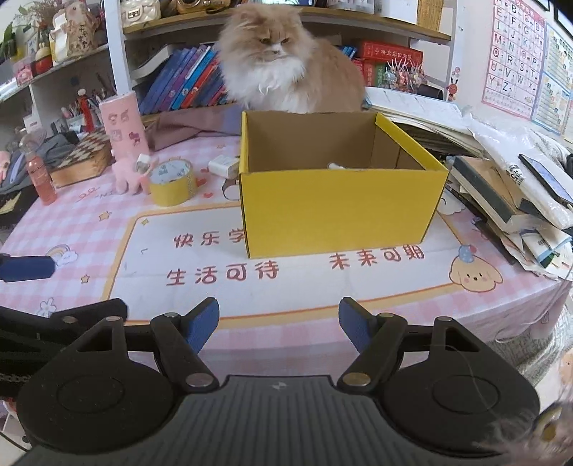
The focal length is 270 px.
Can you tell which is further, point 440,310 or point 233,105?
point 233,105

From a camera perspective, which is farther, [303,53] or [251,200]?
[303,53]

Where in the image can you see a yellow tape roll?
(172, 182)

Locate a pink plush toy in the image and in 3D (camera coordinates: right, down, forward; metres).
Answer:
(131,177), at (-0.291, -0.121, 0.465)

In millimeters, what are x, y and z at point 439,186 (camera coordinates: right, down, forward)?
(192, -62, 273)

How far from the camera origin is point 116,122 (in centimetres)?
44.9

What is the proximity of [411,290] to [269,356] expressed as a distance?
18.0cm

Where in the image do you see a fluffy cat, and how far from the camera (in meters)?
(286, 61), 0.413 meters

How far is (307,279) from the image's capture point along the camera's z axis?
30.3 centimetres

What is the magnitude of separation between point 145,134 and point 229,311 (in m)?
0.539

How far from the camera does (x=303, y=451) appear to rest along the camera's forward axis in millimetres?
37

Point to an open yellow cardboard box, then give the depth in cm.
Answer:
(336, 207), 28.2 cm

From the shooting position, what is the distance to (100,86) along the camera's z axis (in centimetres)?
71.6

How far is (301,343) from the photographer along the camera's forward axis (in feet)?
0.809

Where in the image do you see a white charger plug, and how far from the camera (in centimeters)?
[224, 166], 44.9 centimeters

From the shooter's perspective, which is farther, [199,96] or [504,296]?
[199,96]

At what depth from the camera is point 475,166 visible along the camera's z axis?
1.235 feet

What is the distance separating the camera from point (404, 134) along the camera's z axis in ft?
1.130

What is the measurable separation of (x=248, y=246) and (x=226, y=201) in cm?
13.1

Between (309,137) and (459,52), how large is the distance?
0.613 metres

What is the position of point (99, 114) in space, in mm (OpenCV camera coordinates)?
(-591, -408, 667)

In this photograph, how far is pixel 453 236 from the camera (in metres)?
0.352
